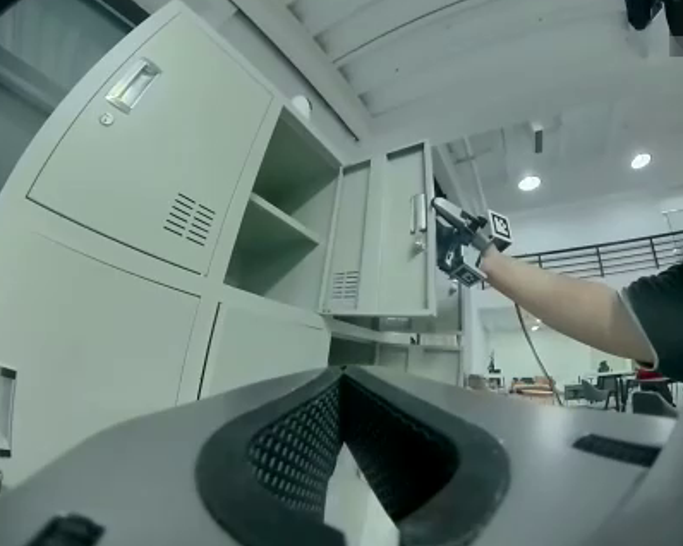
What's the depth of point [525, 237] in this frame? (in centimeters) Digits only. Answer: 581
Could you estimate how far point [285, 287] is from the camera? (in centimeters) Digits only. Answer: 69
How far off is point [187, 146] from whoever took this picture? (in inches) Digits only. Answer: 13
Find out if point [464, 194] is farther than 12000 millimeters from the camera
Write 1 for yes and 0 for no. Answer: 0
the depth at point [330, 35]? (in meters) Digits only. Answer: 1.13
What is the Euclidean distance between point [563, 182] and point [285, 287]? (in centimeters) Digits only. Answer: 724
